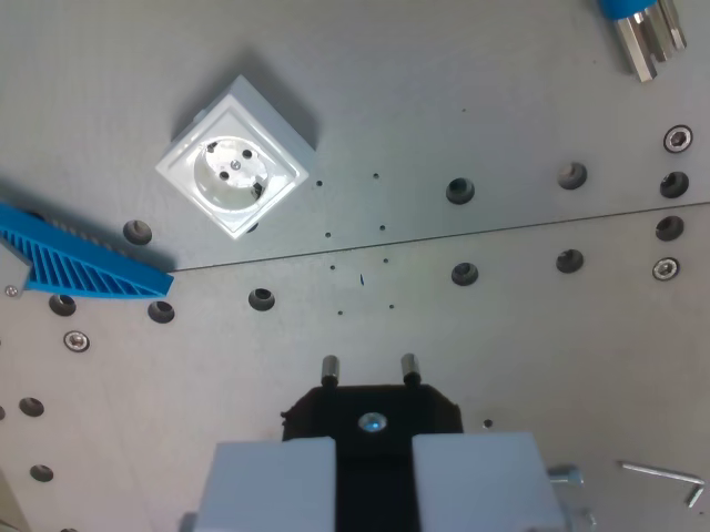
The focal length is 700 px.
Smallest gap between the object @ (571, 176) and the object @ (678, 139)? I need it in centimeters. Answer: 4.6 centimeters
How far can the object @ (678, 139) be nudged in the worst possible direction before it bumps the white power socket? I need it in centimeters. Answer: 20.9 centimeters
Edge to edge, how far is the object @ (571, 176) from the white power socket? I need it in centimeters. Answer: 15.0 centimeters
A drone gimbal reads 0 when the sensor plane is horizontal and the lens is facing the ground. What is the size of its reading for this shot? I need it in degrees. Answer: 27 degrees
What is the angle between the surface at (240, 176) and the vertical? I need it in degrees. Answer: 86 degrees
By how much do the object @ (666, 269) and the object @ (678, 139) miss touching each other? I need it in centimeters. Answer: 7.2 centimeters
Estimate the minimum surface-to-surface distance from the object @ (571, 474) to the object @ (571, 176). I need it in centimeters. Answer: 22.7 centimeters
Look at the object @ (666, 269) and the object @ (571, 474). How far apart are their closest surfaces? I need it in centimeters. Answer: 16.4 centimeters
